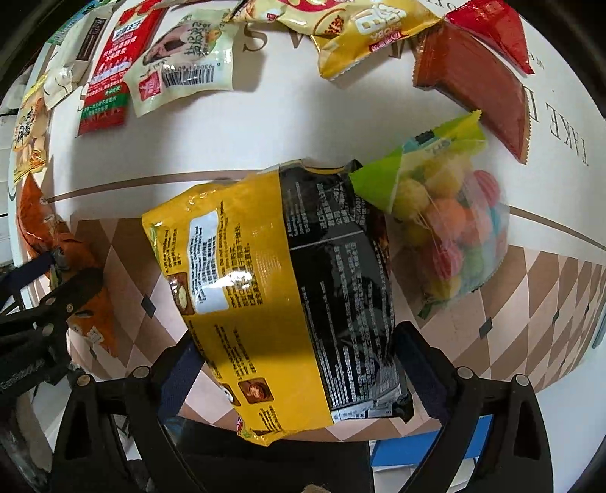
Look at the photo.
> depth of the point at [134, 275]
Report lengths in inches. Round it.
The point at [134, 275] sits about 6 inches away.
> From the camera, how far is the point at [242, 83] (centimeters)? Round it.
Estimated at 12 centimeters.
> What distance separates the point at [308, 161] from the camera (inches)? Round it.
Looks like 5 inches.
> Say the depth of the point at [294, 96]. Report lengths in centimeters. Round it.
The depth is 12 centimeters.
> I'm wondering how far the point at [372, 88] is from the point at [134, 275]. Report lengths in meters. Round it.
It's about 0.23 meters.
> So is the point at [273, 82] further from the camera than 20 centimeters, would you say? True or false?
false
